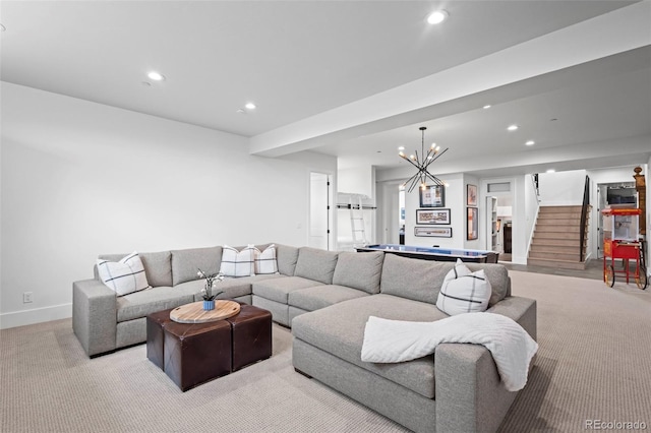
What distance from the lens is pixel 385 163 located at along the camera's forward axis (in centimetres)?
849

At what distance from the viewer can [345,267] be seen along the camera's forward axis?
3.63 meters

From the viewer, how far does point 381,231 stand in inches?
392

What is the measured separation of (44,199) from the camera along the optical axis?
374 centimetres

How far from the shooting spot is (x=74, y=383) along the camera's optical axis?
2.34 m

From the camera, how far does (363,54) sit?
113 inches

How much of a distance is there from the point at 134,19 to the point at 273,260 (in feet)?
10.2

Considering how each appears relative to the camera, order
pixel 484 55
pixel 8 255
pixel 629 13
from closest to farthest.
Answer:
pixel 629 13
pixel 484 55
pixel 8 255

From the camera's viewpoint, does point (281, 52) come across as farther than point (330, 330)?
Yes

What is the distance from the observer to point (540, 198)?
10.2 metres

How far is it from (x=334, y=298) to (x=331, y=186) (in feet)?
14.9

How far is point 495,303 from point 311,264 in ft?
7.26

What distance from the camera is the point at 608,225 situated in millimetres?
7902

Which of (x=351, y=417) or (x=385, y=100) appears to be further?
(x=385, y=100)

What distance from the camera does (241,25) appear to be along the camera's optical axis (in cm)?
247

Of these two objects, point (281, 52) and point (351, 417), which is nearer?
point (351, 417)

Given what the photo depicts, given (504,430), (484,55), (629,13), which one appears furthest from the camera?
(484,55)

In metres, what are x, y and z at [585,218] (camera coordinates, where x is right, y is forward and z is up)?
(6.97, 8.23, -0.04)

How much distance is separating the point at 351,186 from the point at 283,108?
5.28 m

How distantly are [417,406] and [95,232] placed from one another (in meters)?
4.39

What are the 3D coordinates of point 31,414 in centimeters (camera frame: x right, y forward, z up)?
(-189, 197, -127)

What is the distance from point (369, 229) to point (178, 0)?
23.6 feet

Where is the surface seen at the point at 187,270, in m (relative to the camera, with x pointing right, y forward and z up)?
(-1.77, 3.95, -0.70)
